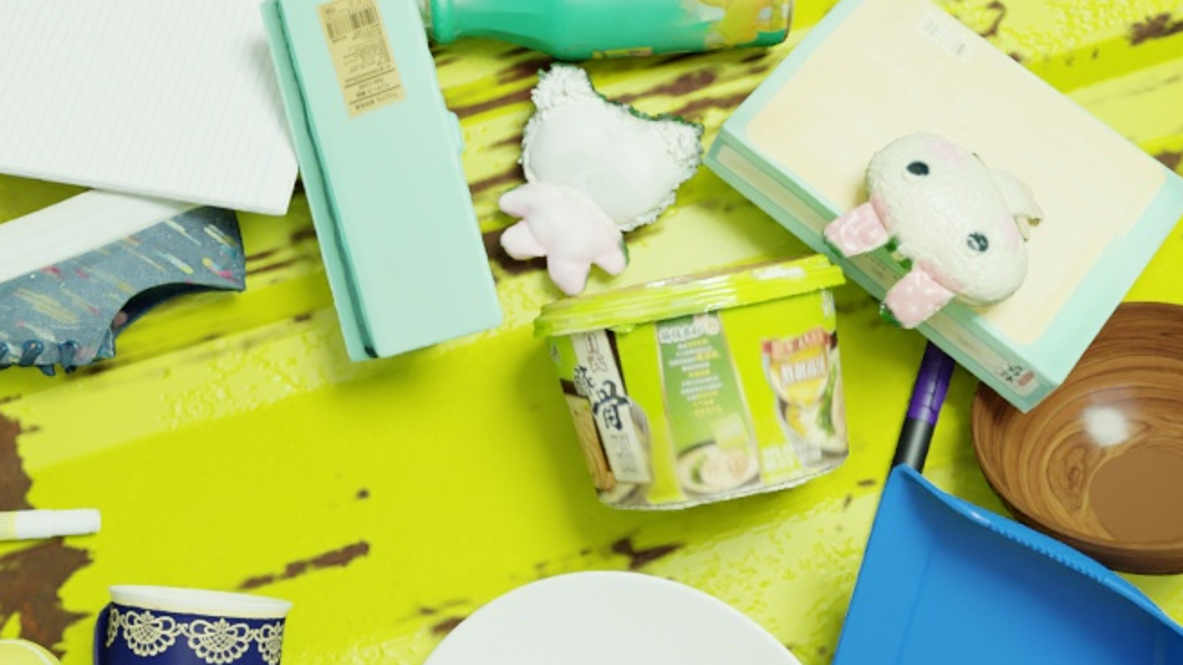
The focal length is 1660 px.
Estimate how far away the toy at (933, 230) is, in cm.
74.8
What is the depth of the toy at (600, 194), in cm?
84.7
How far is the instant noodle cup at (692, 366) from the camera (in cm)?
77.1
